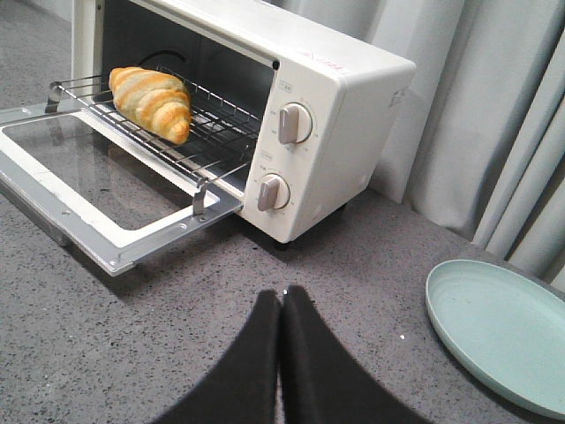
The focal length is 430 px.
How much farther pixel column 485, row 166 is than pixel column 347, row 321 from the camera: 177 mm.
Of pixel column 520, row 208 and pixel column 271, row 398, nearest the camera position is pixel column 271, row 398.
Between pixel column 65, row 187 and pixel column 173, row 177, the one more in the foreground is pixel column 65, row 187.
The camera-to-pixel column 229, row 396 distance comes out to 67 mm.
